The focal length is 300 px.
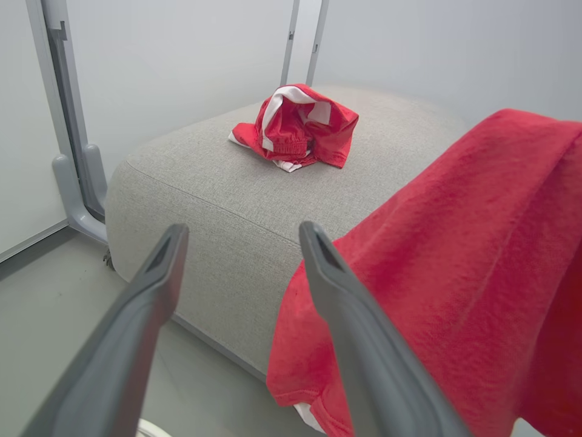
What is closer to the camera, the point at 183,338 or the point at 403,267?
the point at 403,267

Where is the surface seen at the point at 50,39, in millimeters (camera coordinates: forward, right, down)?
(490, -461, -347)

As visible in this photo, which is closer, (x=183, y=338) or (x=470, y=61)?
(x=183, y=338)

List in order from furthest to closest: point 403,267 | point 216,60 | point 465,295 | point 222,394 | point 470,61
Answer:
point 470,61
point 216,60
point 222,394
point 403,267
point 465,295

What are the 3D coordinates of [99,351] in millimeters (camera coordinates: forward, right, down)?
(57, -39, 28)

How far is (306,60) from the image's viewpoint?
1.406 metres

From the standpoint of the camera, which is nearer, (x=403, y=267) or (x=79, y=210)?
(x=403, y=267)

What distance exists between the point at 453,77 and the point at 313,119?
98.8cm

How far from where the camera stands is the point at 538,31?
95.3cm

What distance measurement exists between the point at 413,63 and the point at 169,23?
0.916 metres

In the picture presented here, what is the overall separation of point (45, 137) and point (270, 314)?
1.946ft

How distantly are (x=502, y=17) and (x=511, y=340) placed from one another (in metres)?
1.220

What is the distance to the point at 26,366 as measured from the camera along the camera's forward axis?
0.459 m

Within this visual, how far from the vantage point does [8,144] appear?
0.484 metres

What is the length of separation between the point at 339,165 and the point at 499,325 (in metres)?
0.306

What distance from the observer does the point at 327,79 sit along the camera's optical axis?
1398mm

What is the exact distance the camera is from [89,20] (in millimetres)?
538

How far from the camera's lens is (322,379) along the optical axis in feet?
0.874

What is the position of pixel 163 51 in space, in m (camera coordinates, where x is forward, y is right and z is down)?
(0.745, -0.341, -0.453)

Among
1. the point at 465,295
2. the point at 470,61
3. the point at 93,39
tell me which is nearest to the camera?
the point at 465,295

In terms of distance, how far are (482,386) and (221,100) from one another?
43.40 inches

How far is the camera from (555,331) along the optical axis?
17.6cm

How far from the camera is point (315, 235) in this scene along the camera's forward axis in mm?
95
